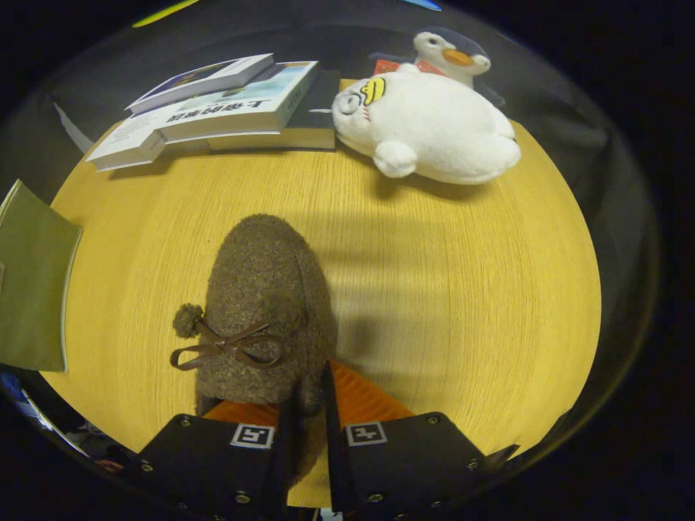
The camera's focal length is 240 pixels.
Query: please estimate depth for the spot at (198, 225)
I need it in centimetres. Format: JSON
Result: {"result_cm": 21.0}
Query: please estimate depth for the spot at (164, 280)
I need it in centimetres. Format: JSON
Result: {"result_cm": 18.4}
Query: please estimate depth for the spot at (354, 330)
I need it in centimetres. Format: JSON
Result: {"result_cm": 18.4}
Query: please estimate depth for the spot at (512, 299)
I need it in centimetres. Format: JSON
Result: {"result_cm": 20.6}
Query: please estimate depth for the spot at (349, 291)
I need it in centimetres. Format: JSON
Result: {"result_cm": 19.6}
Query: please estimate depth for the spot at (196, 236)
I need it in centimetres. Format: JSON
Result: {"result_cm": 20.5}
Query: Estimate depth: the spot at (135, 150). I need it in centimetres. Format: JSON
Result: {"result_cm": 17.0}
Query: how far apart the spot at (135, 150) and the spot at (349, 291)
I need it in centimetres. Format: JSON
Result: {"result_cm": 31.6}
